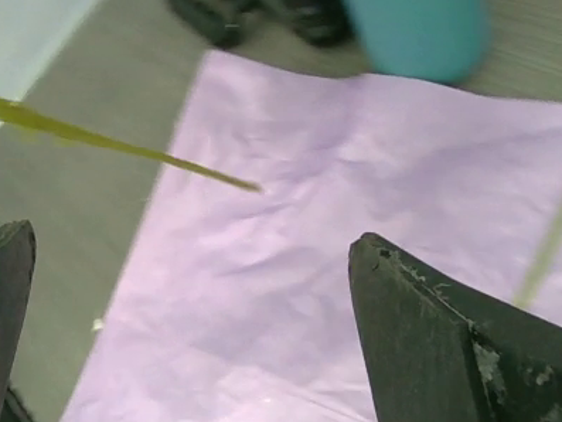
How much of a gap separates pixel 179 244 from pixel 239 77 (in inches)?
6.72

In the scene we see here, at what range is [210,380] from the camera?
494 millimetres

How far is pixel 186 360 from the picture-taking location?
0.51m

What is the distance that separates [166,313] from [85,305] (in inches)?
3.70

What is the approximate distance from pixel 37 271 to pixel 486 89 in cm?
45.7

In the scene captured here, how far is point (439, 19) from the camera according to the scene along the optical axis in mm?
470

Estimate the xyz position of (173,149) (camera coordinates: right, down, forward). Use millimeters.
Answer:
(-104, -59, 581)

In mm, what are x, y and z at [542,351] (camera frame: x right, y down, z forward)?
(32, 17, 81)

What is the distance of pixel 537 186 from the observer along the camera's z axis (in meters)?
0.47

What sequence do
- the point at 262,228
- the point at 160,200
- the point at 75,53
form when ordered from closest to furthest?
the point at 262,228 < the point at 160,200 < the point at 75,53

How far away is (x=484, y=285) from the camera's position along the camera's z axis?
45.1 cm

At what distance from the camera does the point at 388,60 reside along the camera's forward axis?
0.51m

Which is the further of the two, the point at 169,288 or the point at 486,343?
the point at 169,288

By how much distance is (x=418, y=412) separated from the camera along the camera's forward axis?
109 millimetres

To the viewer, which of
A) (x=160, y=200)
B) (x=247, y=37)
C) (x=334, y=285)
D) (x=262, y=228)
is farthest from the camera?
(x=247, y=37)

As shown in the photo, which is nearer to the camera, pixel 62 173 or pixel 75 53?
pixel 62 173

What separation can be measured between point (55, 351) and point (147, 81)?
30.3cm

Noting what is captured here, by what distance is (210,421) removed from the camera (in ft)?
1.58

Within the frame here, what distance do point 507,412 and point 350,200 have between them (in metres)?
0.43

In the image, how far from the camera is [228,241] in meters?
0.54

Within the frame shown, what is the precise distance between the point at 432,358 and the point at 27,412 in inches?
21.21

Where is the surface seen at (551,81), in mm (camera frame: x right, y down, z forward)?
(208, -101, 498)

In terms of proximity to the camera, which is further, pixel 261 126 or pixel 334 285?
pixel 261 126
